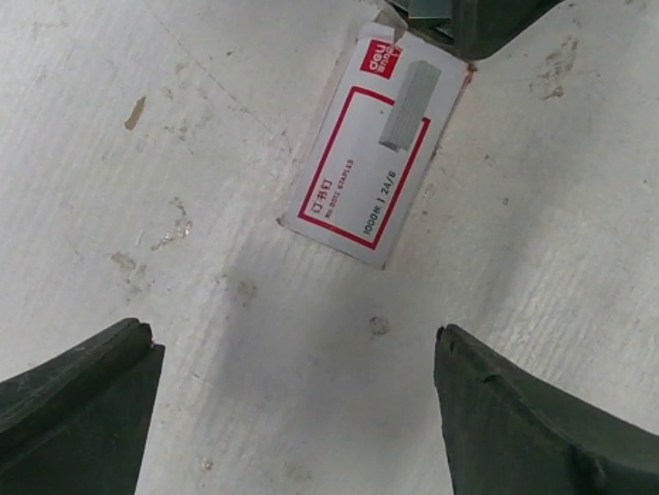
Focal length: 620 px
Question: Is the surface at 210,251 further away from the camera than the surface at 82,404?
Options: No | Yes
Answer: Yes

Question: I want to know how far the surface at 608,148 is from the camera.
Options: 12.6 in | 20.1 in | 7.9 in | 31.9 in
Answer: 7.9 in

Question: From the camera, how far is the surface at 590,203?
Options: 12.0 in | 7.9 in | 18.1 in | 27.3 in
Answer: 7.9 in

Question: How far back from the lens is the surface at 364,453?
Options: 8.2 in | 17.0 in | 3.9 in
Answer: 8.2 in

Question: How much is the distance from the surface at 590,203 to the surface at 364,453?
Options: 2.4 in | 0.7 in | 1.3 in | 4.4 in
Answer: 4.4 in

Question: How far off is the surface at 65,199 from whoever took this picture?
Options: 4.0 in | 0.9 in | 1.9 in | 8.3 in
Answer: 8.3 in

